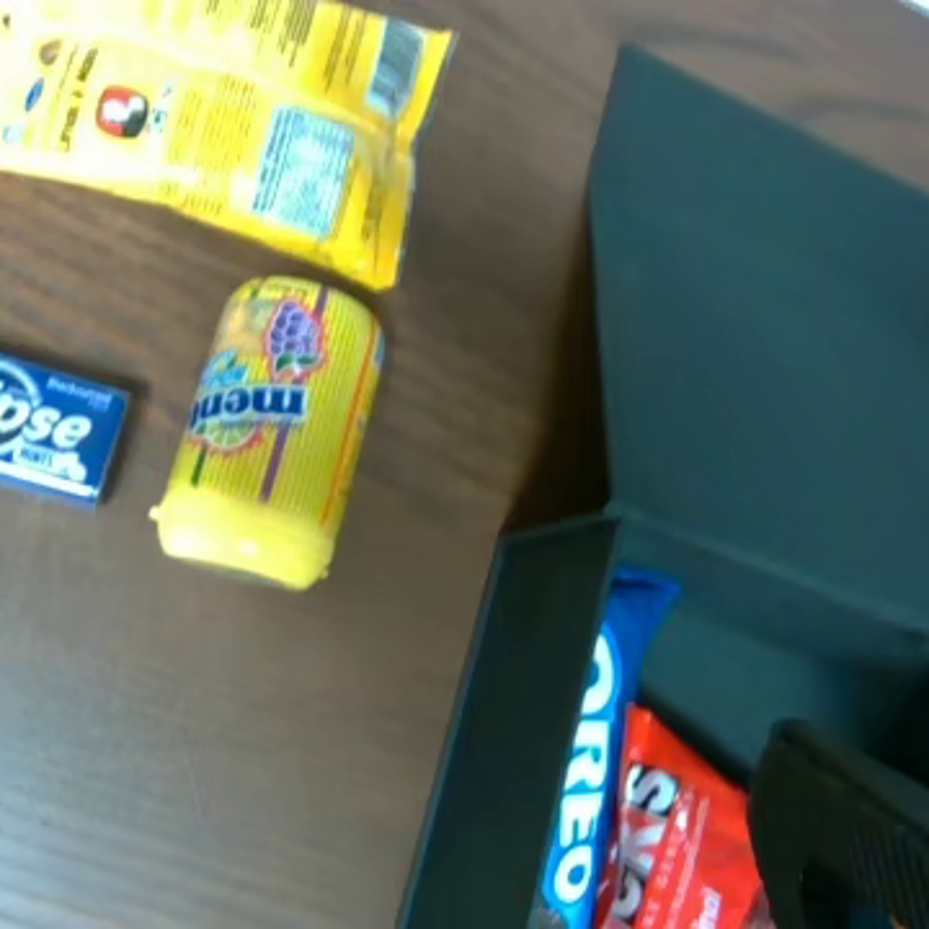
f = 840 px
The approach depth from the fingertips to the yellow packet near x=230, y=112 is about 25 centimeters.
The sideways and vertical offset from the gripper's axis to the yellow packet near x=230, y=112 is 5 centimeters left and 5 centimeters up.
